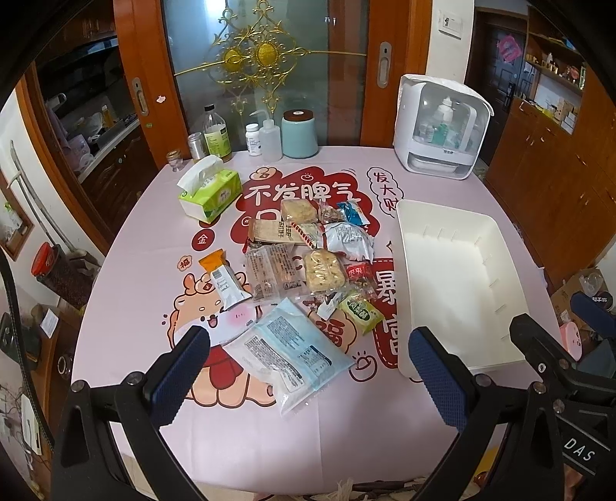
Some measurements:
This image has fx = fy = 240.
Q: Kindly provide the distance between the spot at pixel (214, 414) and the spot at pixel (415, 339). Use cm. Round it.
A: Roughly 33 cm in a straight line.
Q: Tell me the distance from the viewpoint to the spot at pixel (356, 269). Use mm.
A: Somewhere near 399 mm.
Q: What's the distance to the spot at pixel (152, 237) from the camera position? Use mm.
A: Close to 505 mm.
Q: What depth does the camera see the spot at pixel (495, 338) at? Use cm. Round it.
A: The depth is 33 cm.
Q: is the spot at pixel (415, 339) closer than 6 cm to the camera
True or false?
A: false
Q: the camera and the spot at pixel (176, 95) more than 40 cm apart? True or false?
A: true
